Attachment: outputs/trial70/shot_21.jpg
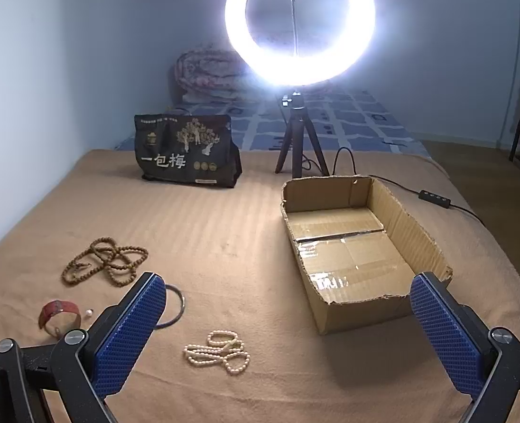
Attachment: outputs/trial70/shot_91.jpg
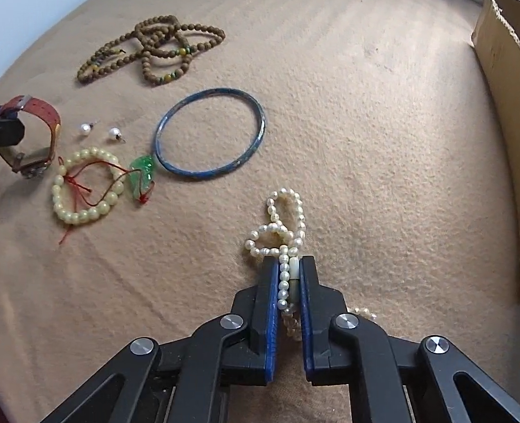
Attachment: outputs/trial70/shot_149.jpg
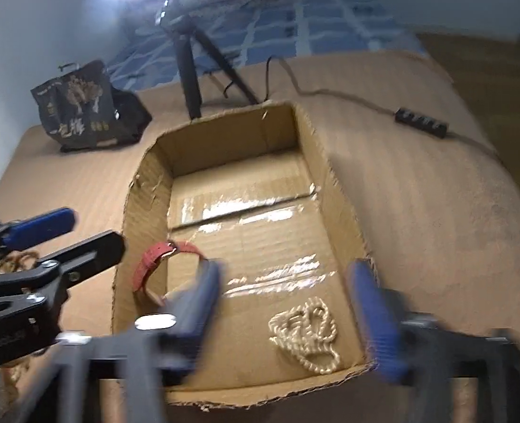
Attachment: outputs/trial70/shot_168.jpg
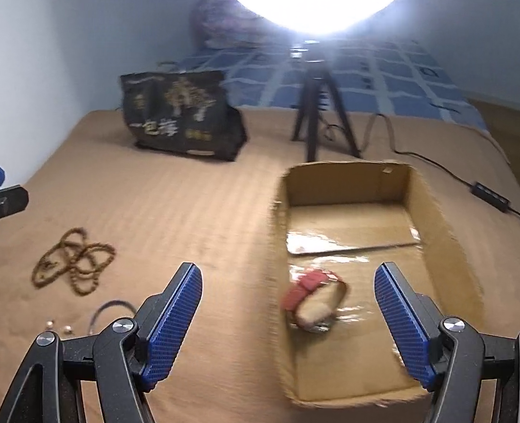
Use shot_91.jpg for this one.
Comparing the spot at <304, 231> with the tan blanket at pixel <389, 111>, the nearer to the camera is the spot at <304, 231>.
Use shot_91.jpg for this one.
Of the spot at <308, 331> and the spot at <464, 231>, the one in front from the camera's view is the spot at <308, 331>.
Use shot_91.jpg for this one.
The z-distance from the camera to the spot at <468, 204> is 127 millimetres.
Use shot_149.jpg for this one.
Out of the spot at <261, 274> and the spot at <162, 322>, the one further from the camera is the spot at <261, 274>.
